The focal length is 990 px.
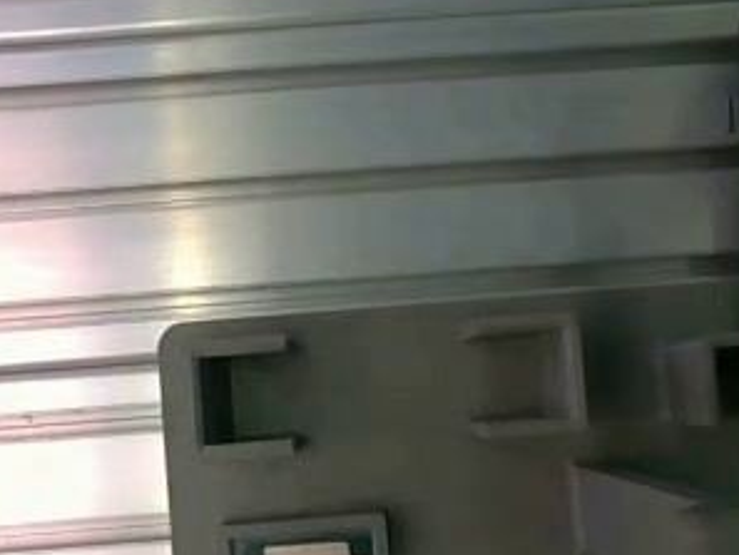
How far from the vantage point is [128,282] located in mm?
354

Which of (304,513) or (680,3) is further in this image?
(680,3)

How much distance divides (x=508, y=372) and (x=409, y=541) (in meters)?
0.069

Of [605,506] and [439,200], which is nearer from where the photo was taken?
[605,506]

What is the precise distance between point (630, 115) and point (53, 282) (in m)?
0.218

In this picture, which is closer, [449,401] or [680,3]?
[449,401]

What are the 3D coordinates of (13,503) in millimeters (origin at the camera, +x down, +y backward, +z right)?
(81, -345, -127)

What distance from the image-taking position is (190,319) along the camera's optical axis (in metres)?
0.355

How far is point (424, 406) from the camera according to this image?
346mm

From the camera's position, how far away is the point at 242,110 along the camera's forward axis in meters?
0.362

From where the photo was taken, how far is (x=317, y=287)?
35.7 centimetres

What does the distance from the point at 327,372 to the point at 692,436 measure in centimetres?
13.2

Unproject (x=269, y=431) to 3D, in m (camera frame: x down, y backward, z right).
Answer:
(0.054, -0.344, -0.035)

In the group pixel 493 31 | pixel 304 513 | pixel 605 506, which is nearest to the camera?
pixel 605 506

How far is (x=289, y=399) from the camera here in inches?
13.59

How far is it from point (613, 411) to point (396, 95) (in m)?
0.138

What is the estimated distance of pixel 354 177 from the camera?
361mm

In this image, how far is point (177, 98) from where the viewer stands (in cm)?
36.2

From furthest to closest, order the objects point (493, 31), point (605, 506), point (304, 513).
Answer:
point (493, 31)
point (304, 513)
point (605, 506)

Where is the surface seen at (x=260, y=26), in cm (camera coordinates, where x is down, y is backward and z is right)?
(-9.1, -36.6, -4.0)

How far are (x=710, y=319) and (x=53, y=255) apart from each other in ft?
0.776

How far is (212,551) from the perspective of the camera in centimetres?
33.8

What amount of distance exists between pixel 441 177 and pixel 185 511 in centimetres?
15.0
